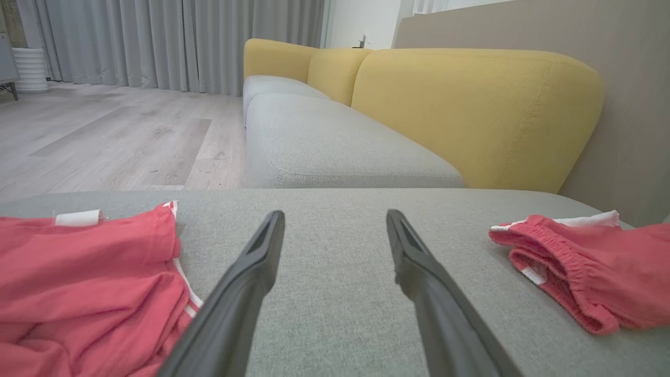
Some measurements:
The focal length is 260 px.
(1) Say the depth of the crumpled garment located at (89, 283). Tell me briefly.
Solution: Maybe 0.15 m.
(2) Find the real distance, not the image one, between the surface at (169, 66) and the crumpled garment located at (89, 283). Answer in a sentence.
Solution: The distance is about 3.64 m.
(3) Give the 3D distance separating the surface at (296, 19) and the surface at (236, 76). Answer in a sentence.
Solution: That's roughly 1.02 m.
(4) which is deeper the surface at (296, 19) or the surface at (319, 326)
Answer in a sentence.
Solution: The surface at (296, 19) is the farther one.
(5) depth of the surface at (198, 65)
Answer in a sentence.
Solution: It's roughly 3.00 m from the lens.
